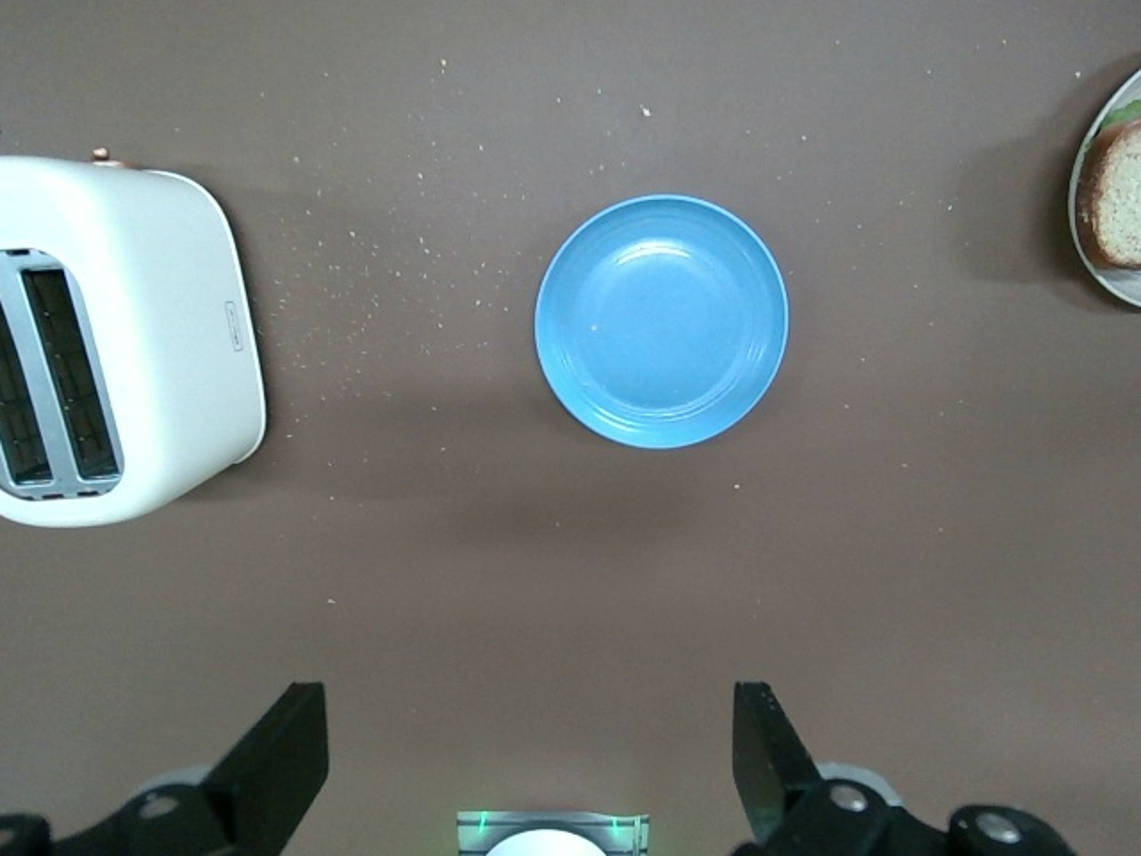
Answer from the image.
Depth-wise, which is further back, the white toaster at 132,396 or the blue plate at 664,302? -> the blue plate
